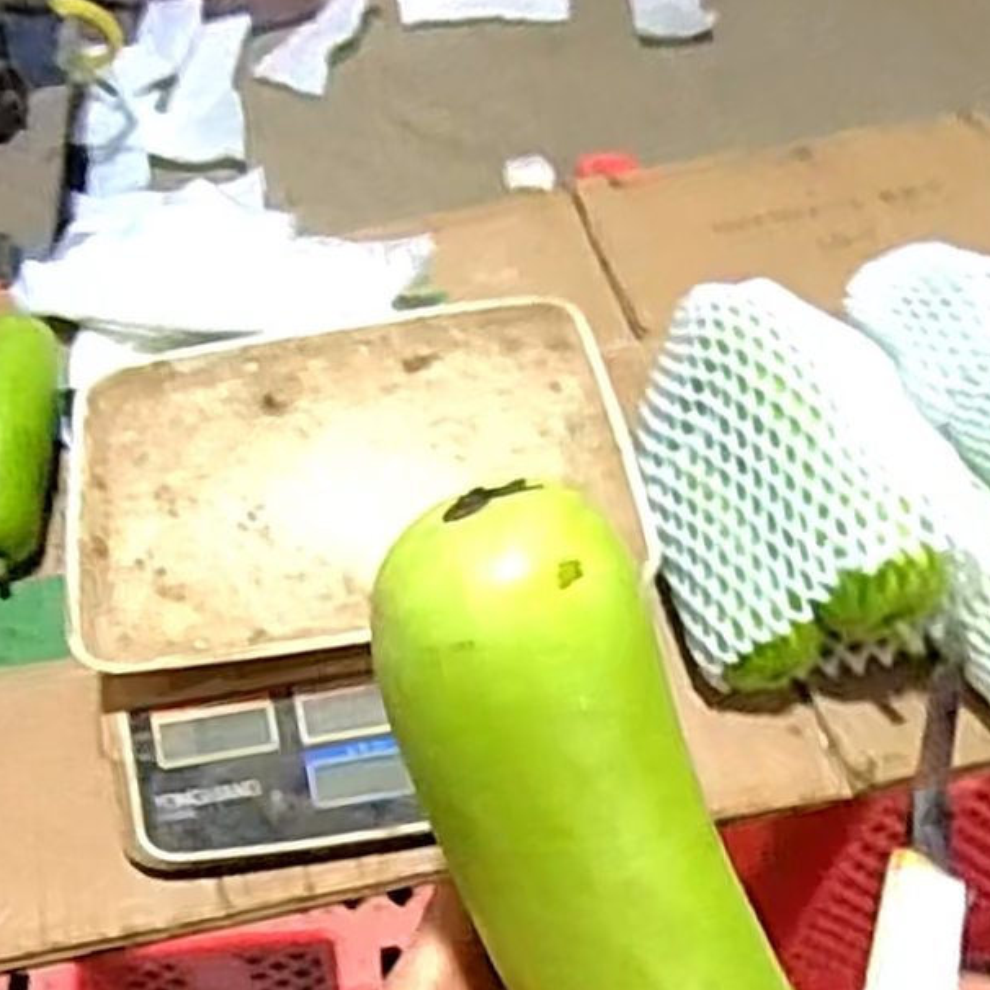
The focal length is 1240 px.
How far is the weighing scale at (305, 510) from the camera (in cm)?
63.7
